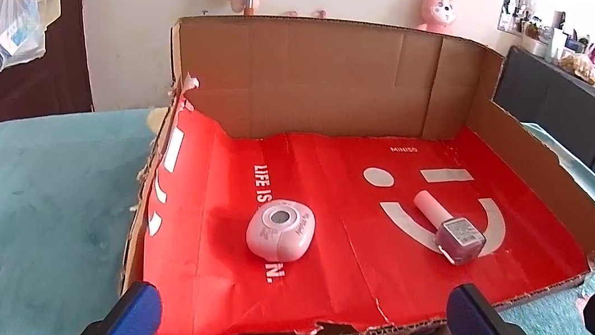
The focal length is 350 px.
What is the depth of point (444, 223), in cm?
26.9
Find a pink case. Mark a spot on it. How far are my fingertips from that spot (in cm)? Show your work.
Where the fingertips would meet: pixel (301, 277), depth ~ 13.1 cm
Pink case: pixel (281, 230), depth ~ 23.9 cm
Forward = object depth - fingertip depth = 23.9 - 13.1 = 10.8 cm
Right of the fingertips ~ -1.4 cm
Down from the fingertips ~ -0.5 cm
Total distance = sqrt(forward**2 + right**2 + down**2) = sqrt(10.8**2 + (-1.4)**2 + (-0.5)**2) = 10.9 cm
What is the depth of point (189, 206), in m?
0.254
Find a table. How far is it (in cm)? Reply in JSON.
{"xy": [12, 233], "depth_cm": 23.0}
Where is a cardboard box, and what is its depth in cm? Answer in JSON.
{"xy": [345, 97], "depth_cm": 37.7}
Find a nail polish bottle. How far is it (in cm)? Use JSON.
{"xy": [453, 228], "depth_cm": 26.3}
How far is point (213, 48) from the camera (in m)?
0.318
